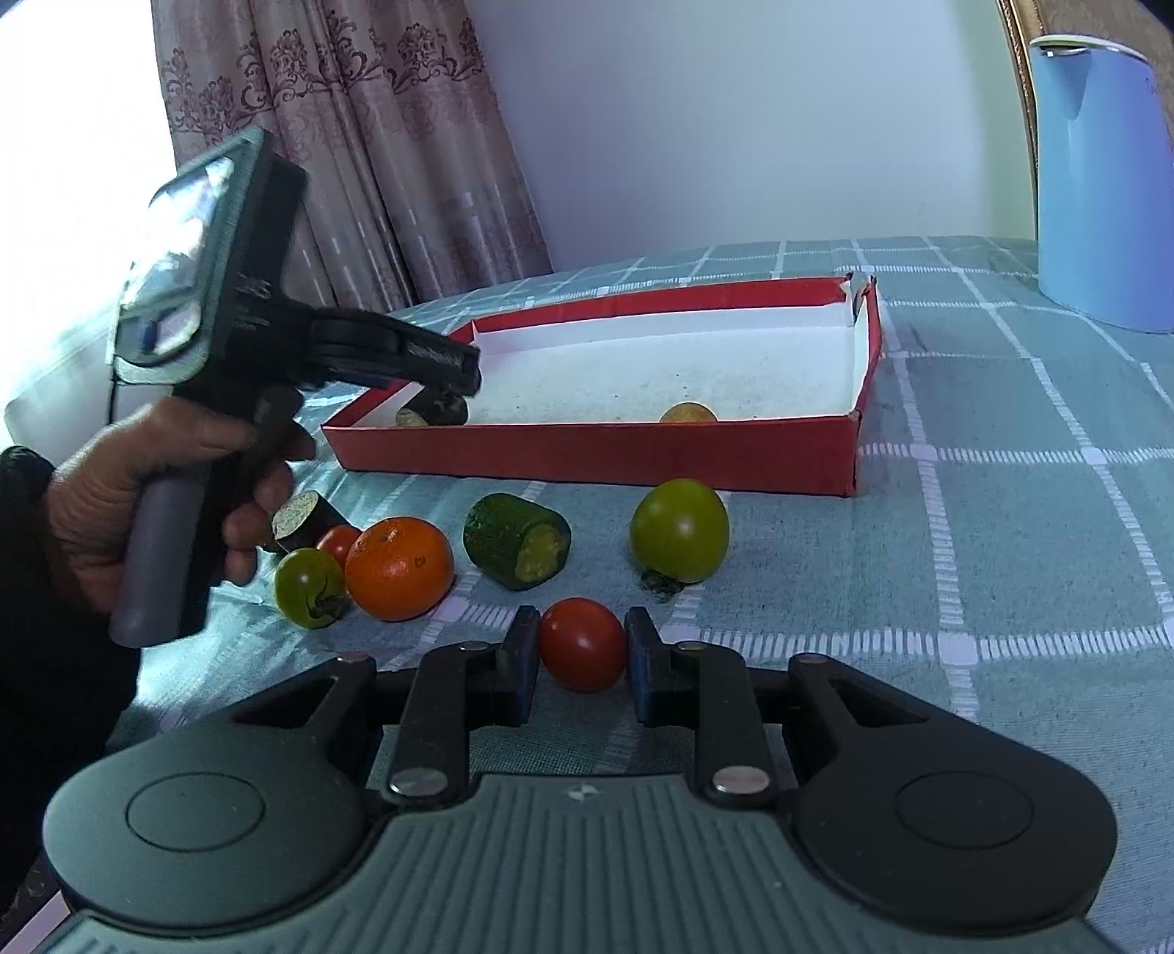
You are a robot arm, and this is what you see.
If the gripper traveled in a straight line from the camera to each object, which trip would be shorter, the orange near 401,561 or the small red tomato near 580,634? the small red tomato
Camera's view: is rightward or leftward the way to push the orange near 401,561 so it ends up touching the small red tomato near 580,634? rightward
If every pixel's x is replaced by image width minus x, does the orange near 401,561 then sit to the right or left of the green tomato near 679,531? right
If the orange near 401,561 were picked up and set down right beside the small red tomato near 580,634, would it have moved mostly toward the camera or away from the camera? toward the camera
